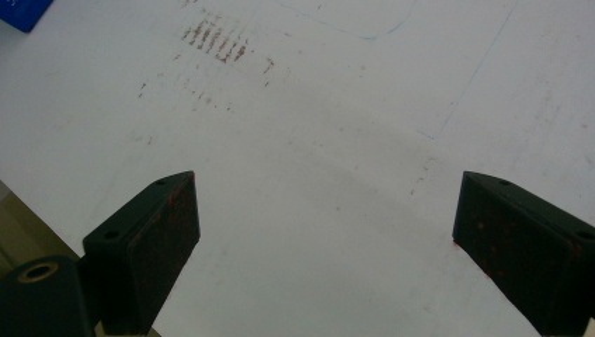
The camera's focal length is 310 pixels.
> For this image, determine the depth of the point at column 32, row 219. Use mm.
~492 millimeters
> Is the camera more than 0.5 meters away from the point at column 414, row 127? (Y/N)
N
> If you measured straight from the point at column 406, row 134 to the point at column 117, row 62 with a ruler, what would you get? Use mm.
~365 millimeters
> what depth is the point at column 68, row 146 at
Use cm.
~37.4 centimeters
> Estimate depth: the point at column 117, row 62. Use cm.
~38.9 centimeters
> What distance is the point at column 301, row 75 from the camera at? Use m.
~0.335 meters
